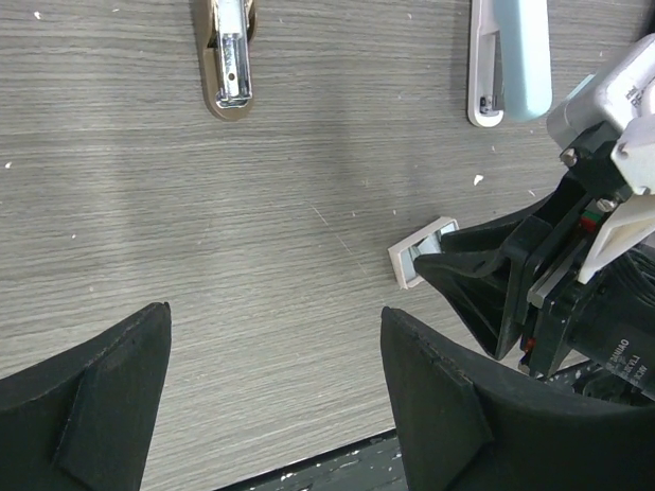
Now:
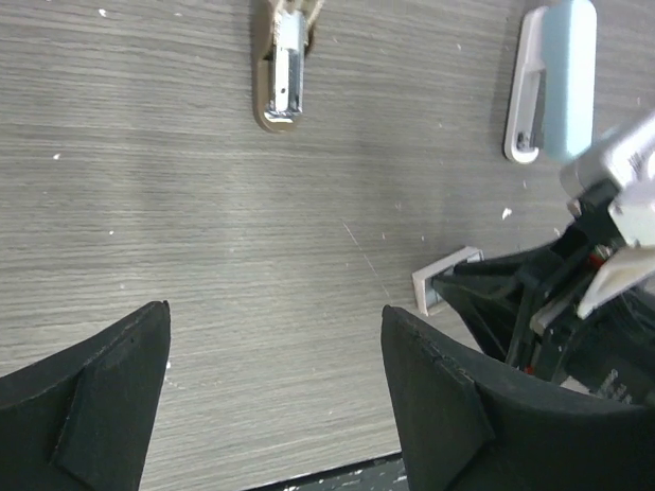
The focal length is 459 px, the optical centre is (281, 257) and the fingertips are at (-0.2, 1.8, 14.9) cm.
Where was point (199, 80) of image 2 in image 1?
[146, 75]
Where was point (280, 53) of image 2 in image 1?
[224, 39]
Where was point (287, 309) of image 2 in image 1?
[263, 296]
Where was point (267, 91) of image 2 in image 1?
[216, 79]
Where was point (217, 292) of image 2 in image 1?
[190, 285]
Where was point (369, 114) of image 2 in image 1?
[325, 92]
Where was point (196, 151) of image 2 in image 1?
[151, 146]
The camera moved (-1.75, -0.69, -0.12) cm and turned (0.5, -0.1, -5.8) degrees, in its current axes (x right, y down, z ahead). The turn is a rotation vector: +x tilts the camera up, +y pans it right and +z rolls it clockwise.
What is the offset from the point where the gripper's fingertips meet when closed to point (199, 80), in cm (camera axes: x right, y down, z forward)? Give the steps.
Match in image 1: (146, 75)
Lens distortion: small
With the camera's turn undone = (146, 75) rotated by (-0.5, 0.1, 5.8) degrees = (166, 67)
Disparity in x = 166 - 199 = -33 px
Pixels from centre = 166 - 281 = -115 px
Depth = (focal length * move right - pixels from centre * move ahead) / disparity = (459 * (-1.75) - (-115) * (-0.12)) / (-33) = (-803.25 - 13.8) / (-33) = -817.05 / (-33) = 24.8 cm
Right of the camera = (x - centre x) * depth / focal length = (199 - 281) * 24.8 / 459 = -4.4 cm
Down from the camera = (y - centre y) * depth / focal length = (80 - 257) * 24.8 / 459 = -9.6 cm
Offset = (right, down, depth) - fingertips = (-4.4, -9.6, 24.8) - (-0.2, 1.8, 14.9) = (-4.2, -11.4, 9.9) cm
Is that point where the fingertips would close? no
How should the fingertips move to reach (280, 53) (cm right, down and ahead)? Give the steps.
Match in image 1: (224, 39)
Lens distortion: small
With the camera's turn undone = (224, 39) rotated by (-0.5, 0.1, 5.8) degrees = (247, 39)
Disparity in x = 247 - 280 = -33 px
Pixels from centre = 247 - 281 = -34 px
Depth = (focal length * move right - pixels from centre * move ahead) / disparity = (459 * (-1.75) - (-34) * (-0.12)) / (-33) = (-803.25 - 4.08) / (-33) = -807.33 / (-33) = 24.5 cm
Right of the camera = (x - centre x) * depth / focal length = (280 - 281) * 24.5 / 459 = -0.1 cm
Down from the camera = (y - centre y) * depth / focal length = (53 - 257) * 24.5 / 459 = -10.9 cm
Offset = (right, down, depth) - fingertips = (-0.1, -10.9, 24.5) - (-0.2, 1.8, 14.9) = (0.1, -12.7, 9.6) cm
Is that point where the fingertips would close? no
